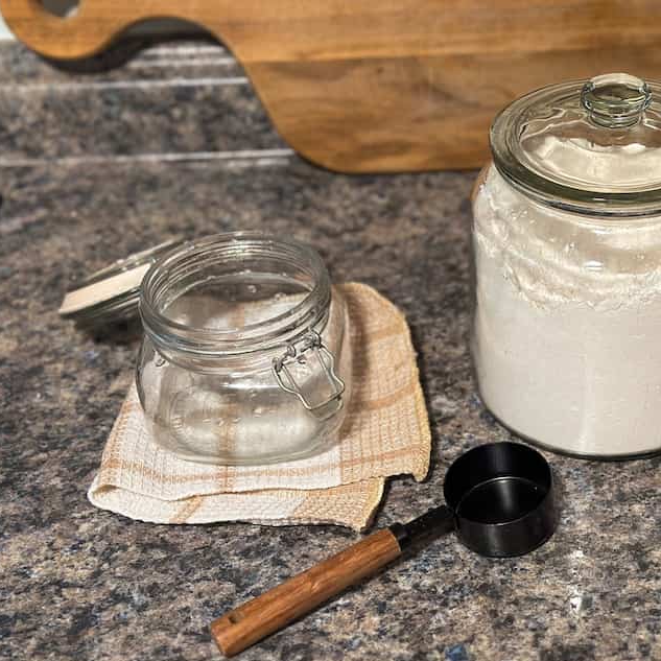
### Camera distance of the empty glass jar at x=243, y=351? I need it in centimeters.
91.9 cm

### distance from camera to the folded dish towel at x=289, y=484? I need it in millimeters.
941 mm

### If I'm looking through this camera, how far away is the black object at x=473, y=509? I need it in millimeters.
941 mm

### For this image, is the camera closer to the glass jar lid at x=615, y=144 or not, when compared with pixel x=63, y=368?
Yep

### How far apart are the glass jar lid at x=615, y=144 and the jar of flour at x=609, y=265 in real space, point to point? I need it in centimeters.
7.2 cm

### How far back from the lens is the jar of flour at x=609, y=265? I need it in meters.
0.885 m

